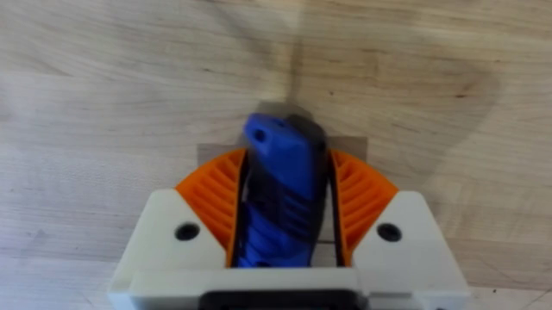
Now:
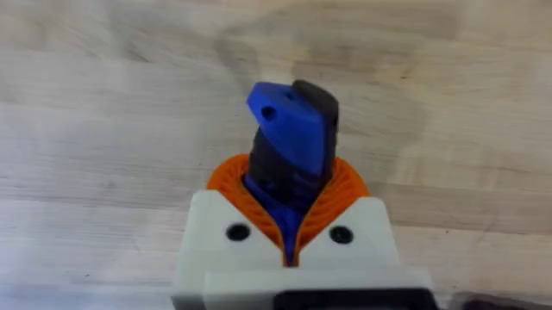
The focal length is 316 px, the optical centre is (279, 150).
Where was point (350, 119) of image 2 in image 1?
[373, 154]
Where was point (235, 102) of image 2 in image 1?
[200, 132]
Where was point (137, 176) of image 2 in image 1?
[75, 224]
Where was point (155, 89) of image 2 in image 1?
[81, 113]
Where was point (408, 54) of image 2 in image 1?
[472, 61]
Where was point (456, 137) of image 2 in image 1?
[528, 179]
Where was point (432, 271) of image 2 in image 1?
out of view
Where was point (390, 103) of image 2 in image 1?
[434, 133]
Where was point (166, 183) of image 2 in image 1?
[115, 233]
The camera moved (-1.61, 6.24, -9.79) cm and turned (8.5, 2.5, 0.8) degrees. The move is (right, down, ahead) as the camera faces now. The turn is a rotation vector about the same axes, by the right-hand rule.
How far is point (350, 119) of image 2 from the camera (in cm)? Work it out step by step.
Same point in image 1: (373, 154)
Lens distortion: small
Without the rotation = (373, 154) rotated by (-8.5, -2.5, -0.8) degrees = (360, 200)
Disparity in y = 200 - 119 = 81 px
Pixels from centre = 200 - 150 = 50 px
Depth = (focal length * move down - pixels from centre * move ahead) / disparity = (316 * 6.24 - 50 * (-9.79)) / 81 = (1971.84 - (-489.5)) / 81 = 2461.34 / 81 = 30.4 cm
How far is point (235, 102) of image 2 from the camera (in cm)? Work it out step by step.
Same point in image 1: (200, 132)
Lens distortion: small
Without the rotation = (200, 132) rotated by (-8.5, -2.5, -0.8) degrees = (185, 180)
Disparity in y = 180 - 102 = 78 px
Pixels from centre = 180 - 150 = 30 px
Depth = (focal length * move down - pixels from centre * move ahead) / disparity = (316 * 6.24 - 30 * (-9.79)) / 78 = (1971.84 - (-293.7)) / 78 = 2265.54 / 78 = 29.0 cm
